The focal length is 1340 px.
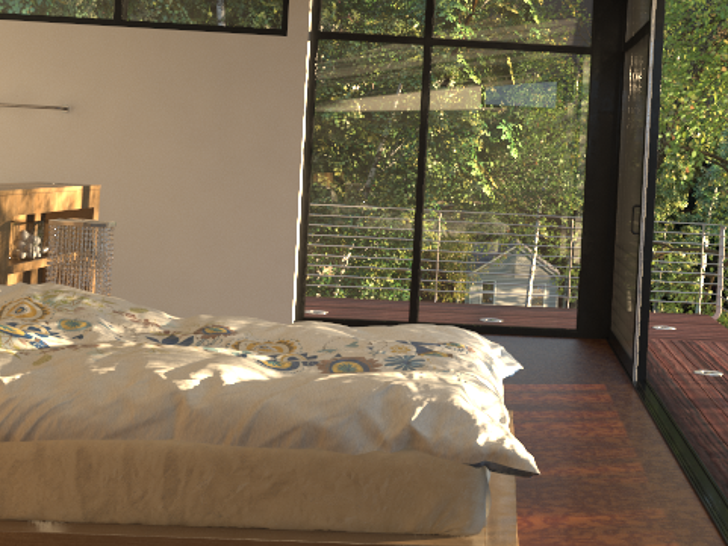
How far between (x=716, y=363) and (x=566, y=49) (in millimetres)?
2457

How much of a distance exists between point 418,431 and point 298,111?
20.0 ft

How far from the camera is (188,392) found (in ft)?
11.5

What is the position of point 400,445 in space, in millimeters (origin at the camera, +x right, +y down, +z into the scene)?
(93, 424, 3396)

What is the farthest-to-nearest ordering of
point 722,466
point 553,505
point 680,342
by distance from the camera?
point 680,342 → point 722,466 → point 553,505

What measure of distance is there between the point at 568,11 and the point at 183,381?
6234mm

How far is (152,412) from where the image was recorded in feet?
11.4

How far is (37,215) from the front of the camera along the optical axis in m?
6.89

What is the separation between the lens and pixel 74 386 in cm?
356

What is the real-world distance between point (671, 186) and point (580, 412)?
3908 centimetres

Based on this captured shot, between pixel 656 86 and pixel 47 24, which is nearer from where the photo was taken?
pixel 656 86

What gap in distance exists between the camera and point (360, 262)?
371 inches

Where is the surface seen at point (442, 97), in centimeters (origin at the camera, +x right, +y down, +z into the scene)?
(54, -121, 926)

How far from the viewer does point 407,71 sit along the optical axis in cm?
927

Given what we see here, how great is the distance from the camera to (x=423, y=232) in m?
9.35

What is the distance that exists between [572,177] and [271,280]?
7.13 feet

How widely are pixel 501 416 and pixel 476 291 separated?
5.63 meters

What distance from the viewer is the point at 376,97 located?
9312mm

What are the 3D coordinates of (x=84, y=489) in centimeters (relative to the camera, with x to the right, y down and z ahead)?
(-66, 51, 345)

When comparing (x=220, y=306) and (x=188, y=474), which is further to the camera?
(x=220, y=306)

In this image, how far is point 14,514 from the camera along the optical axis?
3475mm

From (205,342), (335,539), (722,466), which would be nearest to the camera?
(335,539)

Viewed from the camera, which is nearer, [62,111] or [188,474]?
[188,474]
